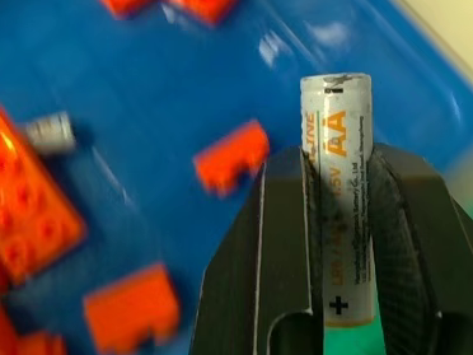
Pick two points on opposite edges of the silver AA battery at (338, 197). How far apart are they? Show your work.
True size ≈ 4.5 cm
Edges: (336, 75), (341, 326)
Size in the image = √((341 − 336)² + (326 − 75)²) = 251 px
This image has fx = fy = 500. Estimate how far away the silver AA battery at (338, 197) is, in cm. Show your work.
Depth = focal length × true size ÷ size in the image = 500 × 4.5 ÷ 251 = 9.0 cm
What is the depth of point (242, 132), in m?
0.207
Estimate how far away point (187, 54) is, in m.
0.227
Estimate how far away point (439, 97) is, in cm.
19.1
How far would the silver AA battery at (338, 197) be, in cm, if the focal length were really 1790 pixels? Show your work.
Depth = focal length × true size ÷ size in the image = 1790 × 4.5 ÷ 251 = 32.1 cm
